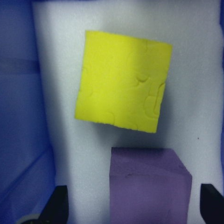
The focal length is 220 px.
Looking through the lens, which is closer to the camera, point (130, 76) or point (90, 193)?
point (130, 76)

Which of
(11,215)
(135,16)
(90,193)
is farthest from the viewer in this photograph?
(90,193)

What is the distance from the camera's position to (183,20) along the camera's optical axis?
19.8 cm

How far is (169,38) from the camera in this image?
0.20 meters

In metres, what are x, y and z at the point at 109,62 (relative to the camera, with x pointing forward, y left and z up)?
(0.148, 0.002, 0.034)

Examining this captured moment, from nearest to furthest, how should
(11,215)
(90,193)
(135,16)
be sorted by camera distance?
(11,215) < (135,16) < (90,193)

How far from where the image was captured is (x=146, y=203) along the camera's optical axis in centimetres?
16.0

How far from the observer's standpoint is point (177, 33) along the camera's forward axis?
0.656 ft

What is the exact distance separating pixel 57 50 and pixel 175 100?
123 mm

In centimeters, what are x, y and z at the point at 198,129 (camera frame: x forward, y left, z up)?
(21.3, -8.6, -1.7)

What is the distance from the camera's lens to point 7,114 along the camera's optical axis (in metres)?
0.15

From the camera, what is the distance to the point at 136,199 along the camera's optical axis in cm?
15.9

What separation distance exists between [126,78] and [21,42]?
0.09 m

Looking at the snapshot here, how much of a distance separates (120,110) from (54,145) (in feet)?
0.32

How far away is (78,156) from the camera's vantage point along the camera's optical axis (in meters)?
0.22

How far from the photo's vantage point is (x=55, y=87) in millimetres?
210

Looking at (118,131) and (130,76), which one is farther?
(118,131)

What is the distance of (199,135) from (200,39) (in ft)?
0.30

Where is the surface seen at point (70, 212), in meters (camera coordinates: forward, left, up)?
(0.229, 0.044, -0.106)

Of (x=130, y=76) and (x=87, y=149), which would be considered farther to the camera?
(x=87, y=149)

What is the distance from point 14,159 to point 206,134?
174 millimetres

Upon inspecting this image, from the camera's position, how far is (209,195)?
0.409 feet
